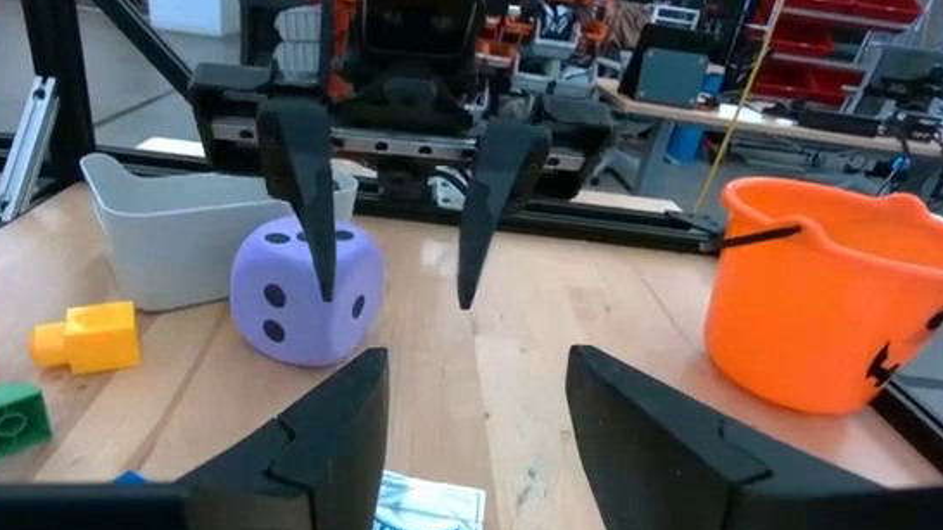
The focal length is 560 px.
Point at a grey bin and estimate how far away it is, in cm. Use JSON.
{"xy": [180, 220], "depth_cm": 37.8}
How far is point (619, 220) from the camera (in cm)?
65.5
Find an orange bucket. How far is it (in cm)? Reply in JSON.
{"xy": [836, 294], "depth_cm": 33.5}
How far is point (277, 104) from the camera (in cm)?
22.6
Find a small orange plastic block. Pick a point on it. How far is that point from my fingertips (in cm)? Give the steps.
Where the fingertips would meet: at (476, 367), depth: about 10.9 cm
Small orange plastic block: at (92, 344), depth: about 33.6 cm
Ahead = object depth - fingertip depth = 33.6 - 10.9 = 22.7 cm
Right of the fingertips: about -21.0 cm
Down from the fingertips: about 2.5 cm
Straight-line distance = sqrt(ahead^2 + right^2 + down^2) = sqrt(22.7^2 + (-21.0)^2 + 2.5^2) = 31.0 cm
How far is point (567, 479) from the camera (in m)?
0.32
